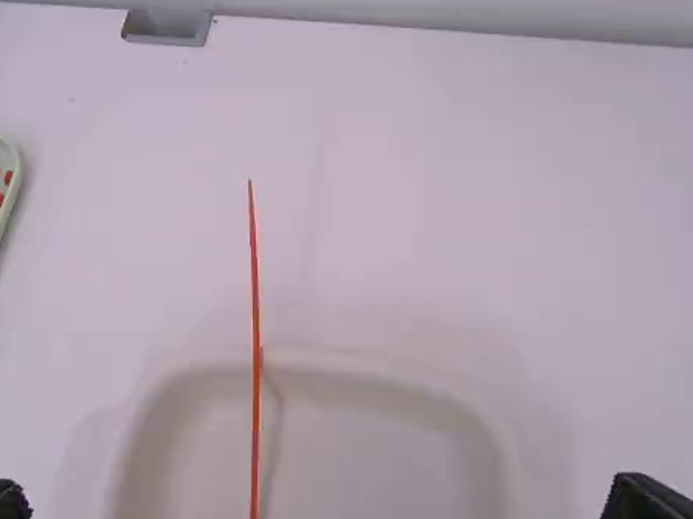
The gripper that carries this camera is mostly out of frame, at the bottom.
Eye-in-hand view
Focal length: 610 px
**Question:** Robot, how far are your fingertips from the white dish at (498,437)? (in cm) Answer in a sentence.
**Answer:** The gap between the jaw tips and the white dish at (498,437) is about 21.1 cm.

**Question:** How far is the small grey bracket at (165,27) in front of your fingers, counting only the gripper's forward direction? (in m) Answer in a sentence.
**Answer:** In the gripper's forward direction, the gap from the tips to the small grey bracket at (165,27) measures 0.419 m.

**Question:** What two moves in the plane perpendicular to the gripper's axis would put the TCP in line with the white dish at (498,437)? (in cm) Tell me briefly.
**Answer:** It's 8.5 cm right and 11.4 cm down.

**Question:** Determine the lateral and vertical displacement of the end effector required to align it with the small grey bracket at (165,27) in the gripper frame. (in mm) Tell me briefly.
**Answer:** You'd move 114 mm left and 52 mm up.

